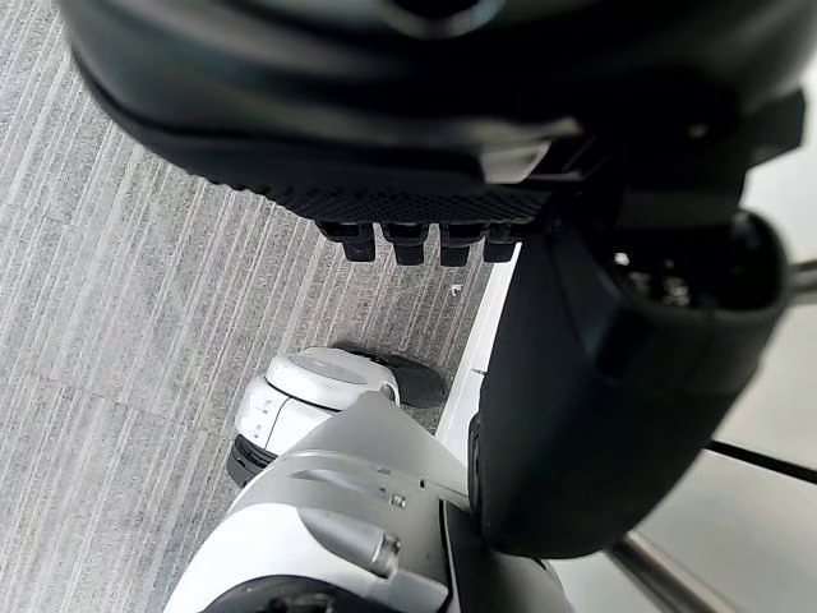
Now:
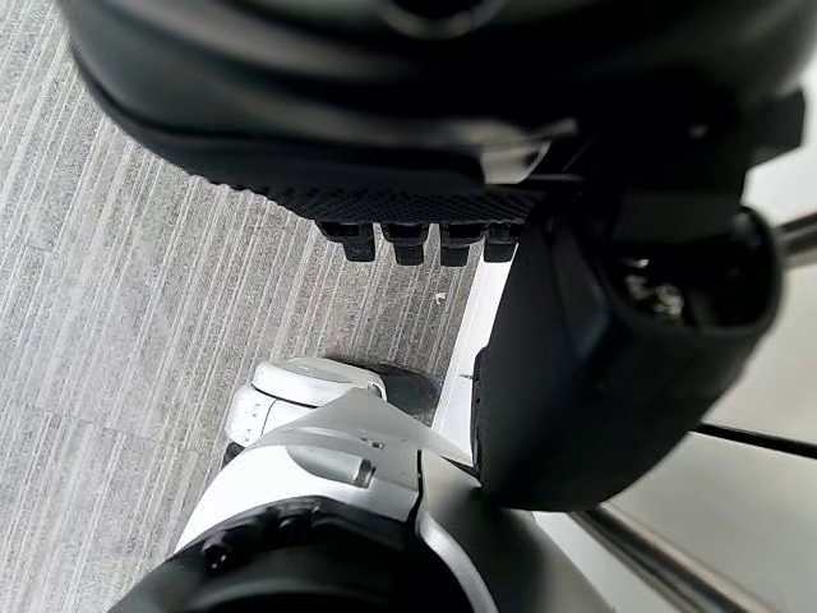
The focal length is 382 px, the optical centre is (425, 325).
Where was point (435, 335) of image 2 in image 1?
[449, 327]
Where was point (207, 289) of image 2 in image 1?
[221, 269]
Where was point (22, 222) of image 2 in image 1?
[41, 193]
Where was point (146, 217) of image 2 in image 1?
[163, 193]
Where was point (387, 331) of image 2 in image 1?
[400, 320]
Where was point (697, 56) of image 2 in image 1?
on the gripper
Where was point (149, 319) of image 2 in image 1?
[163, 297]
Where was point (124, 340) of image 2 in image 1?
[138, 316]
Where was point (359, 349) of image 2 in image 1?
[371, 337]
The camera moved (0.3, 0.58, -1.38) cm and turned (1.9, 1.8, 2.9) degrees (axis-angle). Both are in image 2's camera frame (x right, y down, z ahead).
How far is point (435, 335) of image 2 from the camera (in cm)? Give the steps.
Same point in image 1: (449, 327)
Lens distortion: small
Without the rotation = (449, 327) rotated by (-1.9, -1.8, -2.9) degrees = (437, 339)
Parallax in y = 339 - 335 = 4 px, too small to triangulate
Estimated depth: about 62.1 cm
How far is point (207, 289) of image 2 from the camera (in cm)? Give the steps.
Same point in image 1: (221, 269)
Lens distortion: small
Without the rotation = (221, 269) rotated by (-1.9, -1.8, -2.9) degrees = (204, 292)
Parallax in x = 204 - 207 = -3 px, too small to triangulate
Estimated depth: about 60.0 cm
